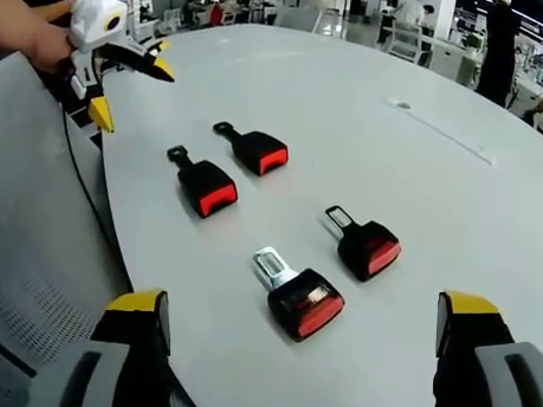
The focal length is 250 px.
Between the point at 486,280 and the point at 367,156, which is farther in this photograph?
the point at 367,156

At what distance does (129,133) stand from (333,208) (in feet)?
1.30

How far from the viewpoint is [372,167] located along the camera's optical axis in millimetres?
349

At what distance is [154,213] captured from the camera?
10.98 inches

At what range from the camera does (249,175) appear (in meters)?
0.33

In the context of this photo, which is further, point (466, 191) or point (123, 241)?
point (466, 191)

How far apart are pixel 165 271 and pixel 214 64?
0.68m

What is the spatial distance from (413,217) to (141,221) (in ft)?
1.09

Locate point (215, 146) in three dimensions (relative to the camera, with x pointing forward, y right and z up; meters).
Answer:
(0.377, -0.087, 0.088)

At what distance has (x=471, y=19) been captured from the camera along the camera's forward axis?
2500 mm

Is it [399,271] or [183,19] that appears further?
[183,19]

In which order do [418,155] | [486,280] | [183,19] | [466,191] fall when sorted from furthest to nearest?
[183,19] > [418,155] > [466,191] > [486,280]

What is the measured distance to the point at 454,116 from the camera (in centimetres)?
53.0

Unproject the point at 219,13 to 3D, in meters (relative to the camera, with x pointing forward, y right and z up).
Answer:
(3.249, -0.952, 3.136)

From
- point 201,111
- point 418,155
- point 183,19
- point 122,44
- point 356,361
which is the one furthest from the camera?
point 183,19

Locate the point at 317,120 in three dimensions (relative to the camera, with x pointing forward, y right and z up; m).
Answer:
(0.441, 0.084, 0.154)

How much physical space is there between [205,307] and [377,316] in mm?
153

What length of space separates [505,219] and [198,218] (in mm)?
455

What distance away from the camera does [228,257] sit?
0.24m

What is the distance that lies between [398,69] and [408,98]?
0.33m

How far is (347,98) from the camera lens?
1.701 ft

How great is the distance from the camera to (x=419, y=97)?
0.59 meters

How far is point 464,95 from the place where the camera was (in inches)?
26.96
